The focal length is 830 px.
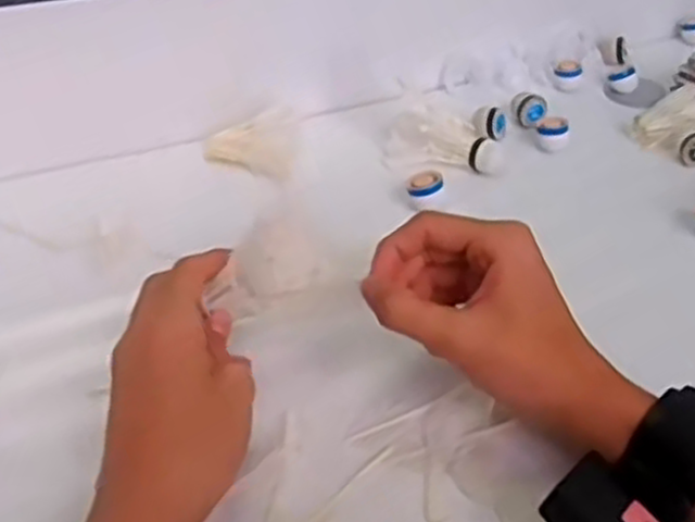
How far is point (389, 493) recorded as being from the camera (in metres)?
0.425

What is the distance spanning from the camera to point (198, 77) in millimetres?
730

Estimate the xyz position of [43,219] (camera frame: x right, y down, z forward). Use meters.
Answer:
(-0.199, -0.033, 0.608)

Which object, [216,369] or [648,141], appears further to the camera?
[648,141]

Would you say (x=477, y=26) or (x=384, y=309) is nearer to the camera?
(x=384, y=309)

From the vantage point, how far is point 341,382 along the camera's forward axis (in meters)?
0.469

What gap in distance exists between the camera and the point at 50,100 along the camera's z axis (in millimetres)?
726

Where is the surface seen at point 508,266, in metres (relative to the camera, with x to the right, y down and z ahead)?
(0.078, 0.002, 0.398)

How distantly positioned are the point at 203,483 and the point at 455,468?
123 millimetres

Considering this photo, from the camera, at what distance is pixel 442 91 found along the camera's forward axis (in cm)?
72.6

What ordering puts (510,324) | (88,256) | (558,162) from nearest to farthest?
1. (510,324)
2. (88,256)
3. (558,162)

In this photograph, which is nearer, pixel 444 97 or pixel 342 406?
pixel 342 406

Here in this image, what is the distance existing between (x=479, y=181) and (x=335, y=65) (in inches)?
7.07

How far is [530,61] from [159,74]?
0.327 meters

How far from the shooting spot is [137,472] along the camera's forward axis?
0.382 m

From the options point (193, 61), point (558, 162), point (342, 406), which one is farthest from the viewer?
point (193, 61)

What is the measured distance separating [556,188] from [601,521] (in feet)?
1.082

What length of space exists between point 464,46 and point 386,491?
17.28 inches

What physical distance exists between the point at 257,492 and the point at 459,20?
469mm

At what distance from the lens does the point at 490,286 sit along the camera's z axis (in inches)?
15.52

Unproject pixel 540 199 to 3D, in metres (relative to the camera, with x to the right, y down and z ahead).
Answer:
(0.153, -0.048, 0.643)

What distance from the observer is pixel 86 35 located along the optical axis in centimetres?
70.8

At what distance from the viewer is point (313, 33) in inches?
27.88
